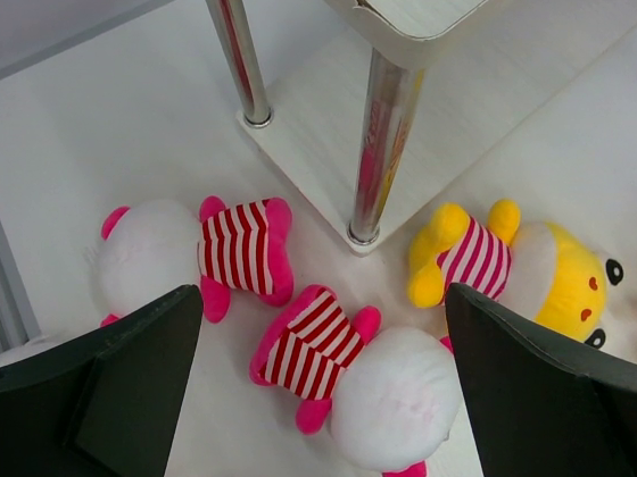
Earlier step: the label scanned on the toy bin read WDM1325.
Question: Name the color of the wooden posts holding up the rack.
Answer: The posts are not wooden; they are shiny silver metal.

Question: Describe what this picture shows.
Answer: Plush toys with striped bodies lie on a pale surface beside a white rack with shiny metal posts, with two dark gripper fingers at the bottom of the view.

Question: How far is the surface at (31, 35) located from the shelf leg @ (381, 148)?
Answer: 54.1 cm

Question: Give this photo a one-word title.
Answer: Plushies

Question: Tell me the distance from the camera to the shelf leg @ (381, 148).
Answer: 23.4 cm

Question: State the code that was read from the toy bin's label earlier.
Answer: The toy bin's label read WDM1325.

